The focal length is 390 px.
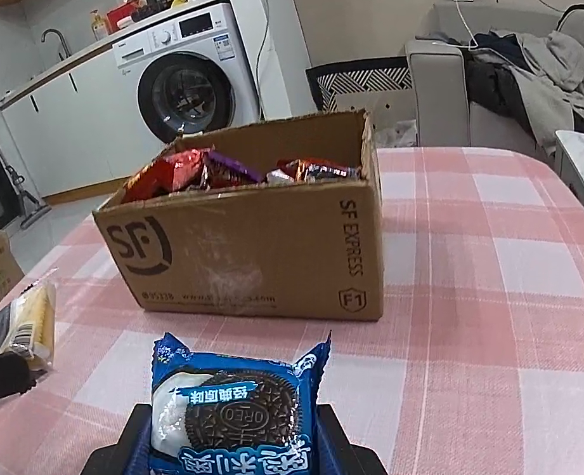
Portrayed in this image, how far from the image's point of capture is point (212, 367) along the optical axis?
0.113m

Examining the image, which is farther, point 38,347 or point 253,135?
point 253,135

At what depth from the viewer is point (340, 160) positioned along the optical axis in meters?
0.355

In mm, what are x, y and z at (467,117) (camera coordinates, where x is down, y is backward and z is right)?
(-435, -1215, 609)

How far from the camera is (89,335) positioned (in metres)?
0.303

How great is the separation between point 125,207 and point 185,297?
0.271ft

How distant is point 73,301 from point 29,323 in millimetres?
219

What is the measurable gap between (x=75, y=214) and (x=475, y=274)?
2.284m

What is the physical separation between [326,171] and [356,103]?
6.297 ft

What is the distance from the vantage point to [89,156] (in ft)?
6.741

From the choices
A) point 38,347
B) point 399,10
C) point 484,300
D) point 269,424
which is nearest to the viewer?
point 269,424

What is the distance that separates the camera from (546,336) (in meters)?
0.214

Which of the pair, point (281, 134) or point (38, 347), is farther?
point (281, 134)

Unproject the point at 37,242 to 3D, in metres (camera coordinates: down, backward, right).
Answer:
(-0.035, -1.869, -1.414)

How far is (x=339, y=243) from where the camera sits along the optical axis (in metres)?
0.224

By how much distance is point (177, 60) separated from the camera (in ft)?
5.034

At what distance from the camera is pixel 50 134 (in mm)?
2014

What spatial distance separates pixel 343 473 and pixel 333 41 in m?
2.136

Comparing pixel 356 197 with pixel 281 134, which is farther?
pixel 281 134

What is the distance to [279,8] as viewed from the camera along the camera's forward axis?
1588 millimetres

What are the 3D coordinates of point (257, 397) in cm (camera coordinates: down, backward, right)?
(4.6, -10.5, -0.9)

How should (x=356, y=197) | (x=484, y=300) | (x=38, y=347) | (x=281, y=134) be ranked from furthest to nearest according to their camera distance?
(x=281, y=134) → (x=484, y=300) → (x=356, y=197) → (x=38, y=347)

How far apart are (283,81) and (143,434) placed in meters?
1.655
